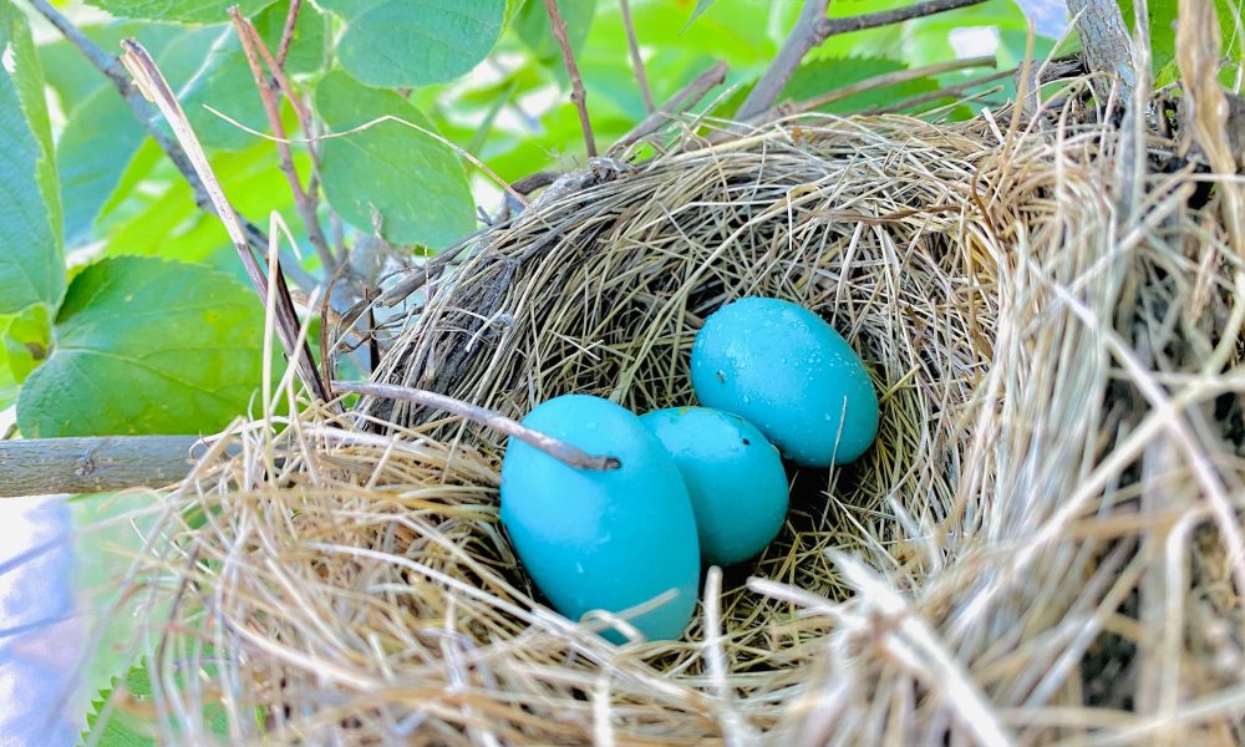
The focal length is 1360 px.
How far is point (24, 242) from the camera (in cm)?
18.4
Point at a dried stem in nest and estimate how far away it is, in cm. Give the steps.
Position in the image: (487, 421)
Endpoints: (335, 381), (619, 466)
Size in the image = sqrt((619 - 335)^2 + (466 - 381)^2) = 296 px
Actual size ≈ 3.2 cm
Distance = focal length * actual size / size in the image = 1360 * 3.2 / 296 = 14.7 cm
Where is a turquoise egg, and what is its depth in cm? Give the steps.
Position in the image: (601, 517)
Endpoints: (537, 407), (674, 636)
Size in the image = sqrt((674 - 537)^2 + (636 - 407)^2) = 267 px
Actual size ≈ 2.9 cm
Distance = focal length * actual size / size in the image = 1360 * 2.9 / 267 = 14.8 cm
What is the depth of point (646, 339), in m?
0.19
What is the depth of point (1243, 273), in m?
0.12
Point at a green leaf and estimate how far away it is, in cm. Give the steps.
Position in the image: (147, 354)
Endpoints: (18, 401), (262, 314)
Size in the image = sqrt((262 - 18)^2 + (401 - 314)^2) = 259 px
Actual size ≈ 3.6 cm
Distance = focal length * actual size / size in the image = 1360 * 3.6 / 259 = 18.9 cm
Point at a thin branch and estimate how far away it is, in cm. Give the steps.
Position in the image: (223, 211)
Endpoints: (128, 39), (325, 400)
Size in the image = sqrt((325 - 128)^2 + (400 - 39)^2) = 411 px
Actual size ≈ 4.5 cm
Distance = focal length * actual size / size in the image = 1360 * 4.5 / 411 = 14.9 cm
